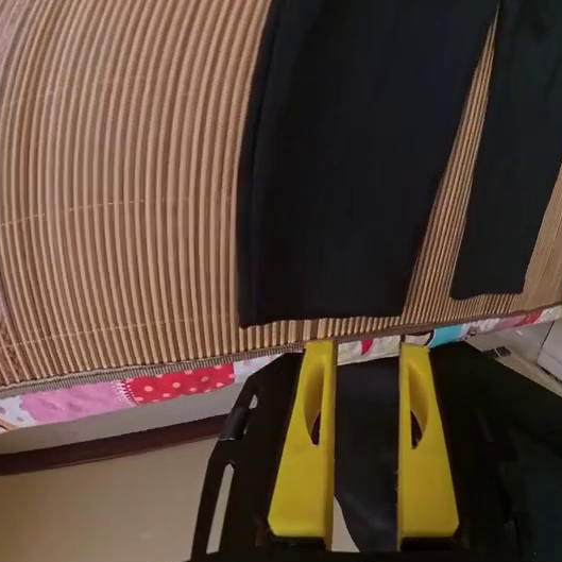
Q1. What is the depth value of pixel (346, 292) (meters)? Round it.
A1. 0.27

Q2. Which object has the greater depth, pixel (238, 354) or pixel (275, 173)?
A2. pixel (238, 354)

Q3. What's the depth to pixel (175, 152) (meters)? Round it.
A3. 0.20

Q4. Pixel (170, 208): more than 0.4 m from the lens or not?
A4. no

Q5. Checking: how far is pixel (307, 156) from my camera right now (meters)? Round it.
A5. 0.21

